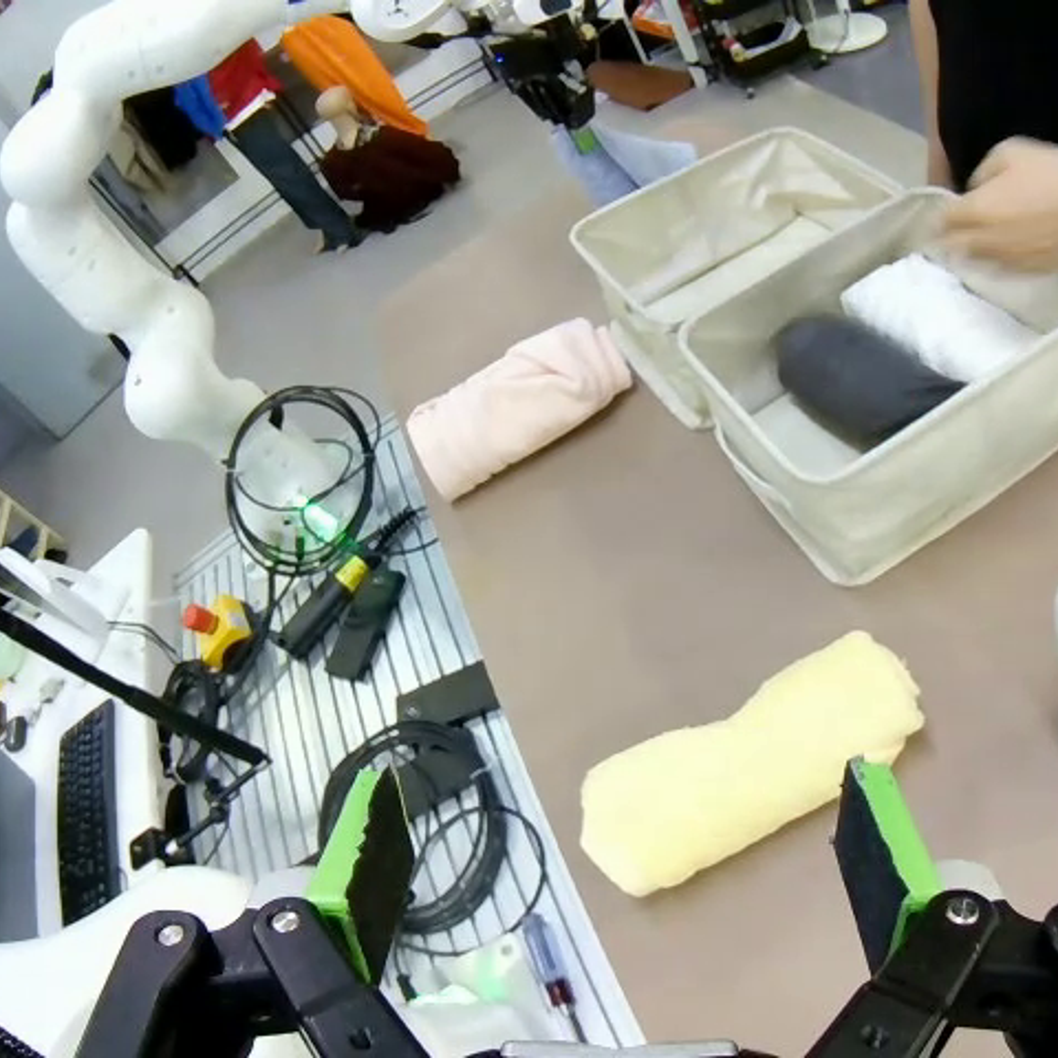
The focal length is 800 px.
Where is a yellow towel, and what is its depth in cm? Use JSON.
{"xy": [750, 761], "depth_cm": 48.9}
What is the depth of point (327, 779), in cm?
88.0
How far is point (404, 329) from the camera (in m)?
1.05
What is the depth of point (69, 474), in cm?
351.0
